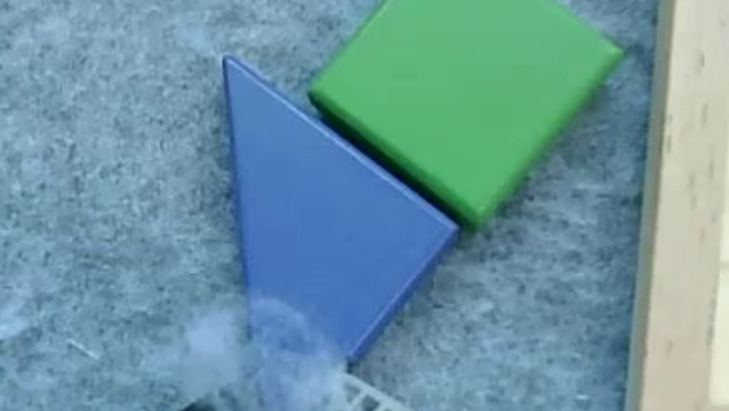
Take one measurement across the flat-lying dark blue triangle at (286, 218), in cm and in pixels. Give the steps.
Actual span ≈ 2.5 cm
Edges: (245, 274), (345, 142)
Span in the image = √((345 - 245)² + (274 - 142)²) = 166 px
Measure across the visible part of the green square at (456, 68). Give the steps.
Actual span ≈ 3.4 cm
Edges: (381, 6), (548, 144)
Span in the image = √((548 - 381)² + (144 - 6)²) = 217 px
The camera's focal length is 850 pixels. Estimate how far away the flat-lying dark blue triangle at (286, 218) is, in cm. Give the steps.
Depth = focal length · actual span / span in the image = 850 · 2.5 / 166 = 12.8 cm
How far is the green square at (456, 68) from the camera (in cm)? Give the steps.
Depth = focal length · actual span / span in the image = 850 · 3.4 / 217 = 13.3 cm
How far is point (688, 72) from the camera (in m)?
0.130
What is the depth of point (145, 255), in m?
0.141
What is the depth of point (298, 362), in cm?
11.6
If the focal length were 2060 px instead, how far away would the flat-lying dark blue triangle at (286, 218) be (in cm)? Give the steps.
Depth = focal length · actual span / span in the image = 2060 · 2.5 / 166 = 31.0 cm
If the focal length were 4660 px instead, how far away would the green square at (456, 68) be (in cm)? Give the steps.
Depth = focal length · actual span / span in the image = 4660 · 3.4 / 217 = 73.0 cm
